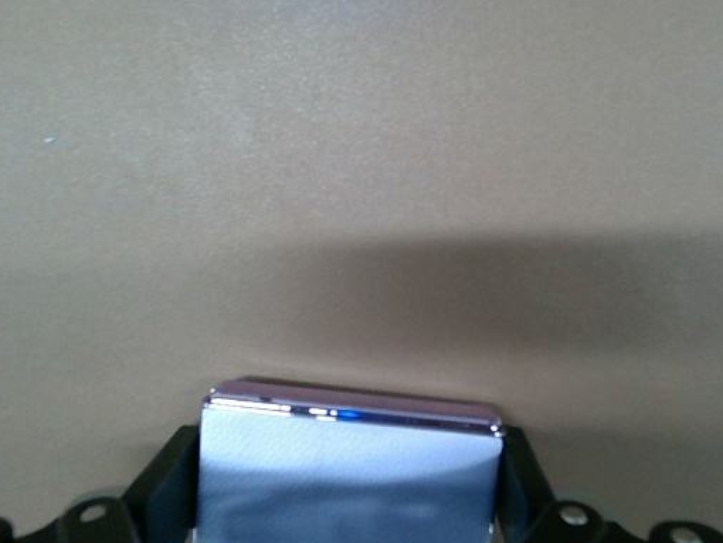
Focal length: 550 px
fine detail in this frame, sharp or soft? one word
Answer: Soft
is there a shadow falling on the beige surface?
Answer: Yes, a dark shadow falls across the beige surface.
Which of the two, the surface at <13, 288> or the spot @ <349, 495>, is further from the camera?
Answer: the surface at <13, 288>
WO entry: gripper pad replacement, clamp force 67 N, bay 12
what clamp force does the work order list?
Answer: The work order lists a clamp force of 67 N.
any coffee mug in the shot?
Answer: No, there's no coffee mug in view.
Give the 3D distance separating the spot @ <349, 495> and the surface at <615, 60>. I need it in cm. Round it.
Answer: roughly 13 cm
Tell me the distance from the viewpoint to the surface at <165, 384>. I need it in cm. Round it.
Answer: roughly 16 cm
